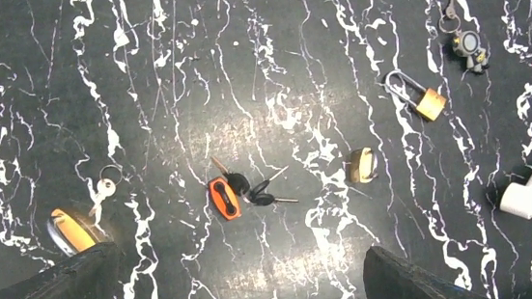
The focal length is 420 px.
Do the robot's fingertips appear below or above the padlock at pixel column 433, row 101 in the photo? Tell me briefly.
In the photo, the robot's fingertips are below the padlock at pixel column 433, row 101.
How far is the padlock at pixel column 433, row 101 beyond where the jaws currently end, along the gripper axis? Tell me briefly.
Estimated 30.6cm.
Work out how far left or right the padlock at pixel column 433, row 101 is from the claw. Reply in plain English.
21.3cm to the right to line up with the padlock at pixel column 433, row 101.
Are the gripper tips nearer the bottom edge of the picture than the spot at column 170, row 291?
No.
